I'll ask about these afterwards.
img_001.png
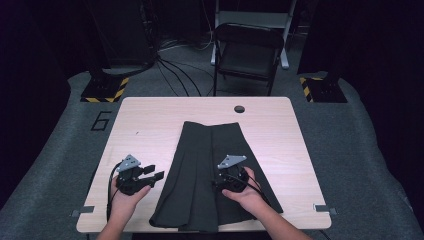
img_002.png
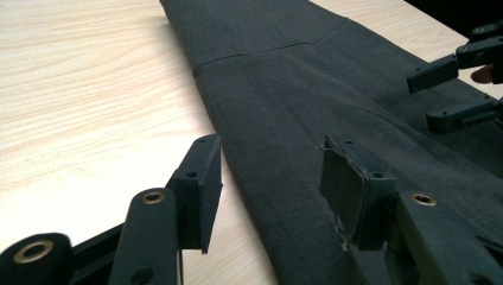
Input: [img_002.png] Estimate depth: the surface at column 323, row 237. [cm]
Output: Maybe 16.4 cm.
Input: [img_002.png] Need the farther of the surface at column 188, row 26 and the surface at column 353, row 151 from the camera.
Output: The surface at column 188, row 26.
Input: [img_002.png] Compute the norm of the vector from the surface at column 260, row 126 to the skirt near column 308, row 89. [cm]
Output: It's about 8.6 cm.
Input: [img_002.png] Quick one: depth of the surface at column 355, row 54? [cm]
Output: Looks like 33.3 cm.
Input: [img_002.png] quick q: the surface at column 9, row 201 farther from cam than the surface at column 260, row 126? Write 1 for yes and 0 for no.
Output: 0
